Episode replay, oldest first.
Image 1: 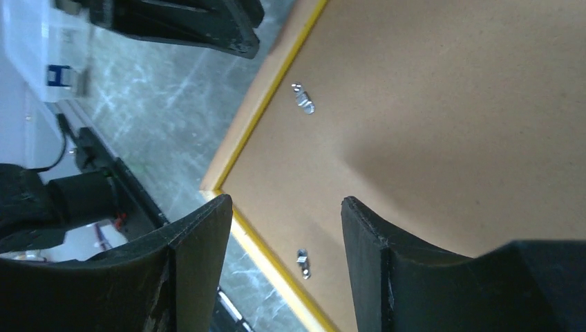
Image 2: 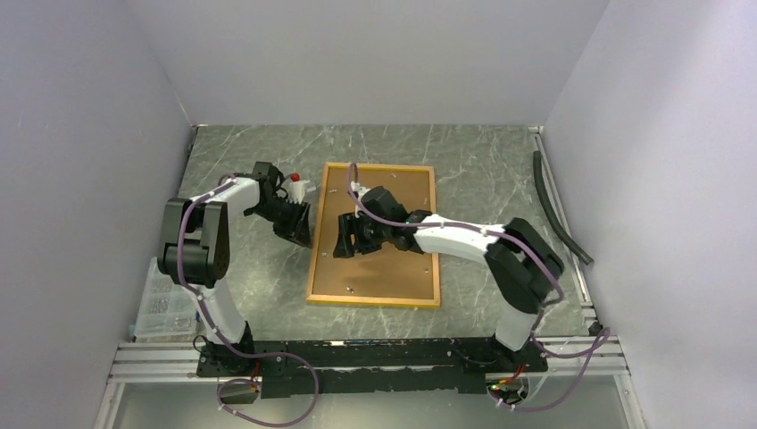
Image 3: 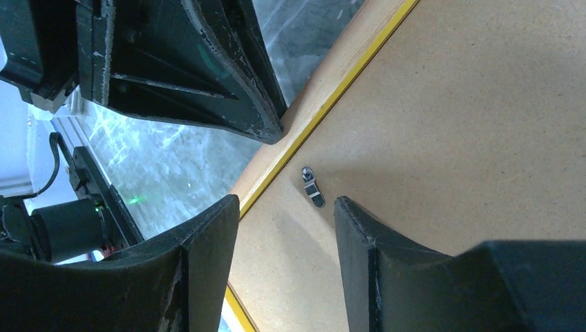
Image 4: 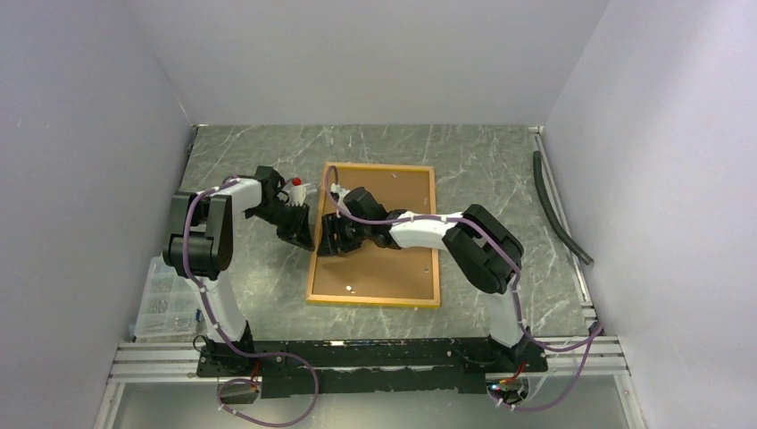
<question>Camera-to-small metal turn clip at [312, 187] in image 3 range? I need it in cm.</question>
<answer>About 16.1 cm from the camera.</answer>
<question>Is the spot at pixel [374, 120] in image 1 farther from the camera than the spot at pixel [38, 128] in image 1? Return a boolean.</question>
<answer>false</answer>
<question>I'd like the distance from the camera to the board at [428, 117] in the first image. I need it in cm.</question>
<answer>Looks like 16.1 cm.</answer>
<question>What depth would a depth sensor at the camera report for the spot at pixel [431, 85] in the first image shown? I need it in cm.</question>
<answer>It's about 15.7 cm away.</answer>
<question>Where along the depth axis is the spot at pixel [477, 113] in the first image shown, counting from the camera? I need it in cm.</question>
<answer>Depth: 14.9 cm.</answer>
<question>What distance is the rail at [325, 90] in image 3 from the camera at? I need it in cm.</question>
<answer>Approximately 14.1 cm.</answer>
